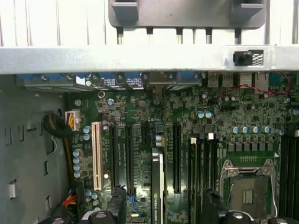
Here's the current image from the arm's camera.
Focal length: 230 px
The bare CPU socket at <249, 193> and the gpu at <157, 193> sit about 15 cm from each other.
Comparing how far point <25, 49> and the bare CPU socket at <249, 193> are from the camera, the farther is the bare CPU socket at <249, 193>.
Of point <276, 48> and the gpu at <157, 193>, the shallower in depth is point <276, 48>.
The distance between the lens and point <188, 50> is 15 cm.
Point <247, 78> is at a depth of 27 cm.
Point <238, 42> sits 32 cm from the camera.
